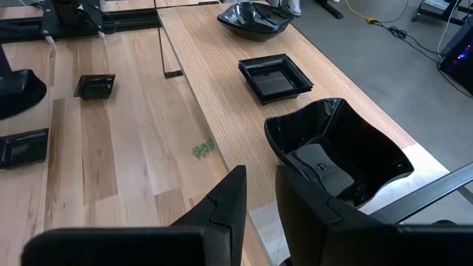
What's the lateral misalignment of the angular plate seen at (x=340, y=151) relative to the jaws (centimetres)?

Roughly 8 cm right for the angular plate seen at (x=340, y=151).

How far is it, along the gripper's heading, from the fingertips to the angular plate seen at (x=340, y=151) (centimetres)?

Looks like 10 cm.

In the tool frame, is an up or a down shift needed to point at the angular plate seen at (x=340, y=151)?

To aim directly at the angular plate seen at (x=340, y=151), the end effector must shift, in its own frame, down.

